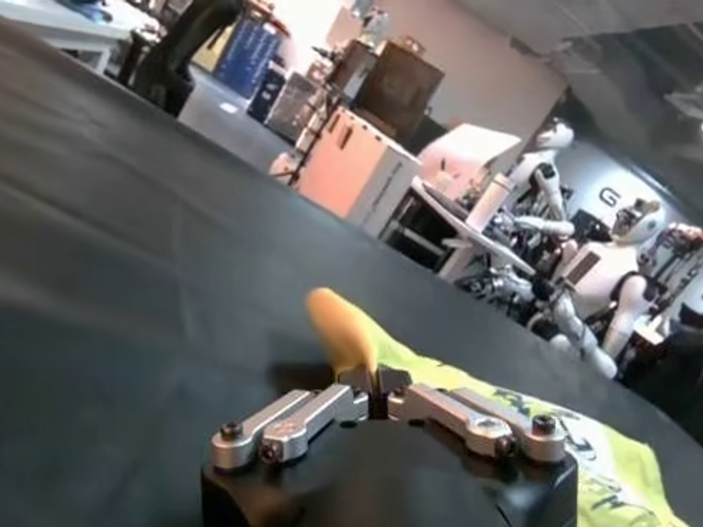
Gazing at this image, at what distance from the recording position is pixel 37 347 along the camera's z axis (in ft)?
0.576

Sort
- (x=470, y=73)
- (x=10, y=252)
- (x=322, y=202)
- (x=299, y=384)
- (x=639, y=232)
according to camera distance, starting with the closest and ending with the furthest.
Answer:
(x=10, y=252), (x=299, y=384), (x=322, y=202), (x=639, y=232), (x=470, y=73)

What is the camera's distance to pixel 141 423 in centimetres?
17.3

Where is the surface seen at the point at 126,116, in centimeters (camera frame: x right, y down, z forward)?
(-21.9, -14.3, 45.7)

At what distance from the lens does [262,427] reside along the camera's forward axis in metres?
0.168

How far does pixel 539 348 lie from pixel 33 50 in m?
0.687

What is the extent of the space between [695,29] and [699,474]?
5961 millimetres

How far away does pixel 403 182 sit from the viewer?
125.2cm

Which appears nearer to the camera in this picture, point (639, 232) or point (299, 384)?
point (299, 384)

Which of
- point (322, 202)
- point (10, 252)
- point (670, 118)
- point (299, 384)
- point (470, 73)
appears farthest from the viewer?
point (470, 73)

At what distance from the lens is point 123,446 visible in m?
0.161

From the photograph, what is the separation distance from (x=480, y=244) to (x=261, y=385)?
4.283ft

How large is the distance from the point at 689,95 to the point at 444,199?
5.798 m

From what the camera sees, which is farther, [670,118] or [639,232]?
[670,118]

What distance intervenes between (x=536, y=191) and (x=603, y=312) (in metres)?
1.180

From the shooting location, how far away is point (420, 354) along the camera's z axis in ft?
1.255

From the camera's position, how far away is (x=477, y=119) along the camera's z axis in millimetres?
7620

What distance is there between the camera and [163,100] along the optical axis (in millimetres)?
1797

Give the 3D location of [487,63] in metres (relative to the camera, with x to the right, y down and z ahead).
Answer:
(2.156, -3.158, 7.417)

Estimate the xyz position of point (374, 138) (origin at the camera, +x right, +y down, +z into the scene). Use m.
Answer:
(0.063, -0.345, 1.301)

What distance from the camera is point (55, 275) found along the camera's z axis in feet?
0.698

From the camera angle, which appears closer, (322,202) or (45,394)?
(45,394)

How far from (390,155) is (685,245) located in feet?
6.656
